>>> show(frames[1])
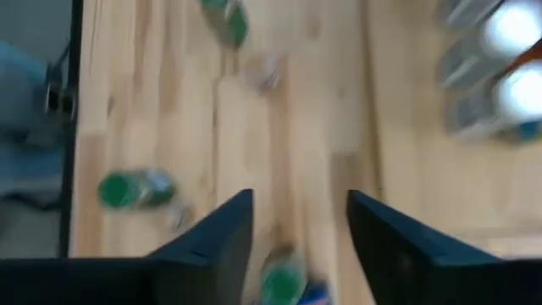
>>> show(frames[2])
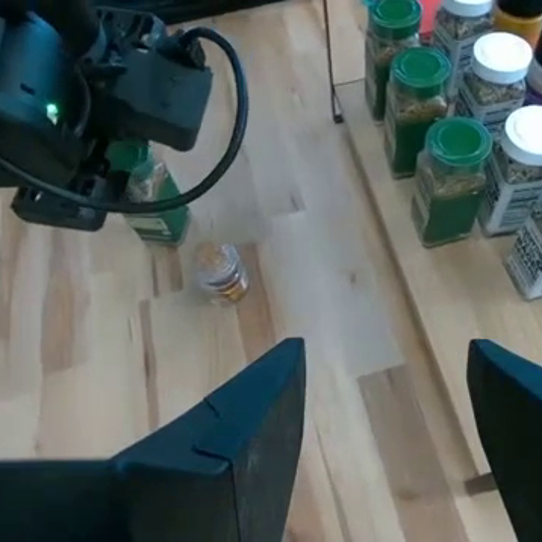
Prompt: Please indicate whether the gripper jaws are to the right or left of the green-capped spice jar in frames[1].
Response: right

